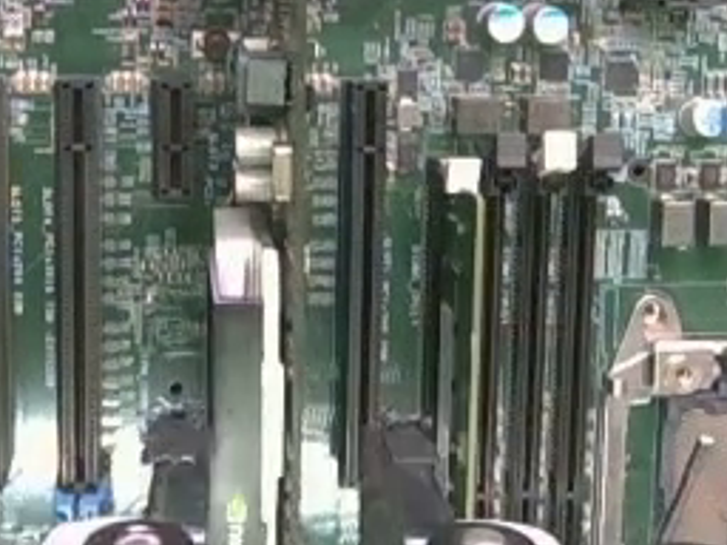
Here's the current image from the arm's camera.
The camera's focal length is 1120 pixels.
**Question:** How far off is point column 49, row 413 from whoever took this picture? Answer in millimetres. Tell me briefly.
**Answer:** Point column 49, row 413 appears at a camera distance of 246 mm.

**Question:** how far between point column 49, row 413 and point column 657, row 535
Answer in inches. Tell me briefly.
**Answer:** Point column 49, row 413 and point column 657, row 535 sit about 6 in from each other.

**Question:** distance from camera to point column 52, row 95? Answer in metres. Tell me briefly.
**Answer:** The z-distance from the camera to point column 52, row 95 is 0.23 m.

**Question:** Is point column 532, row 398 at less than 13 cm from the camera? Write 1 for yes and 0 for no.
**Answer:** 0

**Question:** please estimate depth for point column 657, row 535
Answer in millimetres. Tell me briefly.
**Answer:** The camera is separated from point column 657, row 535 by 274 mm.

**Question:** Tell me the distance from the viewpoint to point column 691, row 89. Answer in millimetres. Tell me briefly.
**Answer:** Point column 691, row 89 has a depth from the camera of 255 mm.

